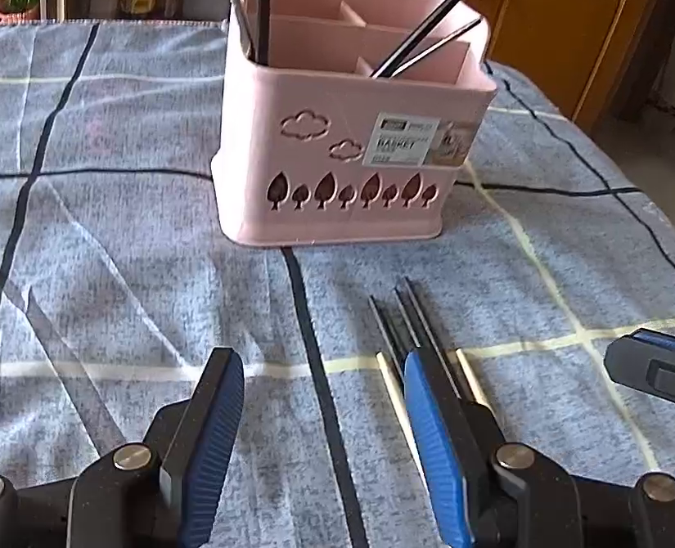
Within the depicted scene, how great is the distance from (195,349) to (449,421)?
164 millimetres

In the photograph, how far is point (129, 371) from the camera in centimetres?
21.4

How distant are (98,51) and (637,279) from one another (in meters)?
0.543

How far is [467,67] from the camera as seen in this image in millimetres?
292

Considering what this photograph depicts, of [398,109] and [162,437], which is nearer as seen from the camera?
[162,437]

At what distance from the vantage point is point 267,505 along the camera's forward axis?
18.7cm

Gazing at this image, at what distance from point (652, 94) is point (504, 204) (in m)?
3.400

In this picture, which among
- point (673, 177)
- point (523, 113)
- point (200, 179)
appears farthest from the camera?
point (673, 177)

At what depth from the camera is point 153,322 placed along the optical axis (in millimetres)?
236

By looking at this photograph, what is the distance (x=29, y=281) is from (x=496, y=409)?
252 mm

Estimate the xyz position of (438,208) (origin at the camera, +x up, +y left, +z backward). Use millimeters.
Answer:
(42, -67, -328)

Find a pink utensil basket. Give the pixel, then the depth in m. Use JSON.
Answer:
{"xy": [351, 141], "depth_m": 0.265}

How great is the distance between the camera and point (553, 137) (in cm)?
50.6

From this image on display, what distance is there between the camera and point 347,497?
19.7 centimetres

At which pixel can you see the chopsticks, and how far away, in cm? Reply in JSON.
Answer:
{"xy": [408, 321], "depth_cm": 27.2}

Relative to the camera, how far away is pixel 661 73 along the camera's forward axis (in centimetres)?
272.3

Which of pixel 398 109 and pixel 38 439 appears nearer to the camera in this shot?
pixel 38 439

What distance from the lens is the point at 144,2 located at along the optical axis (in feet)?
4.232

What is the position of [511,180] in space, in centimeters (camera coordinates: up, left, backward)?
(7.8, -15.0, -40.8)
